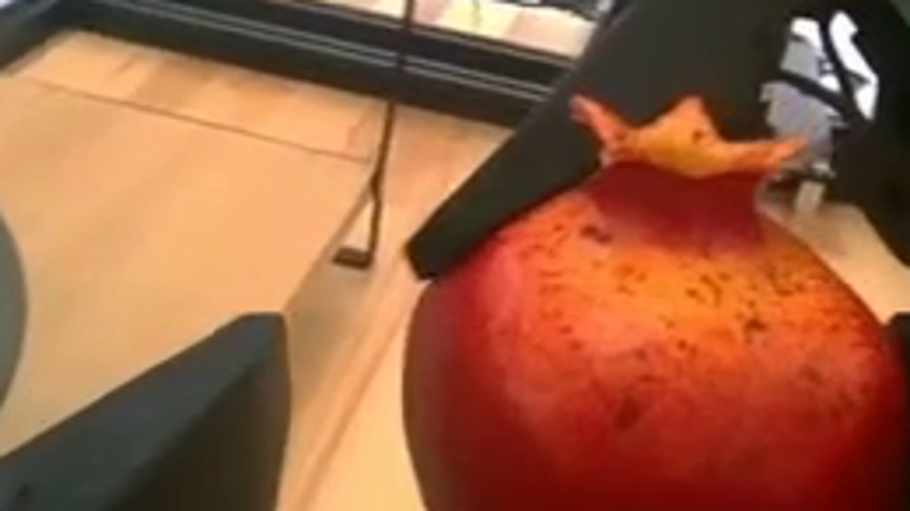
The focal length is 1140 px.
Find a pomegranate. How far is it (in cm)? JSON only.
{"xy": [652, 425], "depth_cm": 8.8}
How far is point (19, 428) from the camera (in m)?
0.301
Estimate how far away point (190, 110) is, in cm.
57.3
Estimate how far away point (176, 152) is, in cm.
44.3
